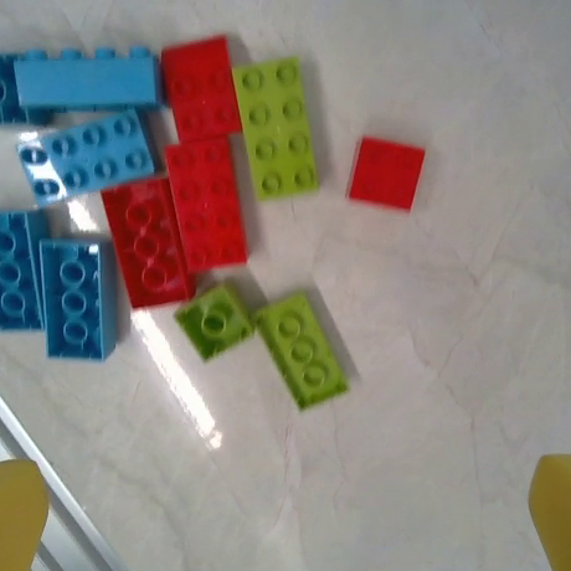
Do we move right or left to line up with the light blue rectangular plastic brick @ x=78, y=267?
left

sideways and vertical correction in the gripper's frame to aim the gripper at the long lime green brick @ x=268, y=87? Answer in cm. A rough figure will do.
left 1 centimeter, then up 6 centimeters

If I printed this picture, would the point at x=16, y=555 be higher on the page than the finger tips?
no

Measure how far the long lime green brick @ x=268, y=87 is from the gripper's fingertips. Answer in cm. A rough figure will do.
approximately 19 centimeters

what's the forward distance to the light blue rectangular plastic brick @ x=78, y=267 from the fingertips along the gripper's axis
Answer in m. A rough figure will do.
approximately 0.17 meters

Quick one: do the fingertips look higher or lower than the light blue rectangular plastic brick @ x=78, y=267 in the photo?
lower

